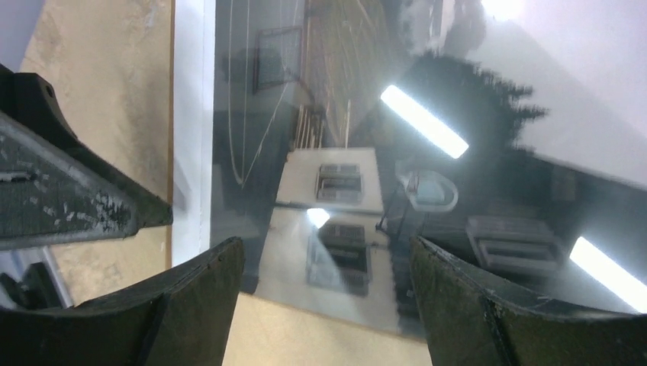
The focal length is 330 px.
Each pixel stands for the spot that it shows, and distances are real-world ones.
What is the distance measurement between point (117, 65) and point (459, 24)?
26.3 cm

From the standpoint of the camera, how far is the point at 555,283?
0.416 feet

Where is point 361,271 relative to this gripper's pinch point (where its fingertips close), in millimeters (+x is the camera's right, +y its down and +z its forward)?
(18, 15, 17)

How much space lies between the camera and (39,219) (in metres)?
0.107

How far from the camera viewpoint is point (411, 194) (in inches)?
6.00

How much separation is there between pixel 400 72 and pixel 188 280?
124 millimetres

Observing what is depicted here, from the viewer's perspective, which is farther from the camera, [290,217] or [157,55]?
[157,55]

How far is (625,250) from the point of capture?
11.7 cm

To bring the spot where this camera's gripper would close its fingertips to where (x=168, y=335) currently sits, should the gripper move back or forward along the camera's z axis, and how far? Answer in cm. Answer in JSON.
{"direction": "back", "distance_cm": 7.0}

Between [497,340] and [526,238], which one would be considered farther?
[526,238]

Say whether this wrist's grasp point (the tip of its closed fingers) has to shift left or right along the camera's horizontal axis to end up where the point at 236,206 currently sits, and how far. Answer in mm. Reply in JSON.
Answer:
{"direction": "left", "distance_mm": 56}

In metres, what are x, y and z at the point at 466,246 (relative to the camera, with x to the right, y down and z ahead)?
(0.059, 0.025, 0.142)

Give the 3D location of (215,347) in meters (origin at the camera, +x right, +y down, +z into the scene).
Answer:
(-0.039, 0.054, 0.111)

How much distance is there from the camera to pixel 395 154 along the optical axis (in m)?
0.155

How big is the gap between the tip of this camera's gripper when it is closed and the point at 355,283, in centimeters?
3.2

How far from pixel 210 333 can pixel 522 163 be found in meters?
0.131

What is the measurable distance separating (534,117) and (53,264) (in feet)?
1.399

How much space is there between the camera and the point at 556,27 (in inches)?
4.92

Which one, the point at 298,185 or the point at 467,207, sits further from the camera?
the point at 298,185

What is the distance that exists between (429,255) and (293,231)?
8.5 cm

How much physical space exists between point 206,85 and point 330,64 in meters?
0.092

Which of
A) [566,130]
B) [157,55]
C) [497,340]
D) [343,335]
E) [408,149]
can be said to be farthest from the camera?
[157,55]

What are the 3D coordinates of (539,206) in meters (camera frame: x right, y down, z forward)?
(0.082, 0.007, 0.129)

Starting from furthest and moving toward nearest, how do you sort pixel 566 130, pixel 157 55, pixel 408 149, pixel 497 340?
pixel 157 55 > pixel 408 149 > pixel 566 130 > pixel 497 340

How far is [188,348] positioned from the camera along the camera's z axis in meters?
0.089

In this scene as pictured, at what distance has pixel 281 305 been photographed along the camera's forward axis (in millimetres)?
193

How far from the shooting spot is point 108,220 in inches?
4.54
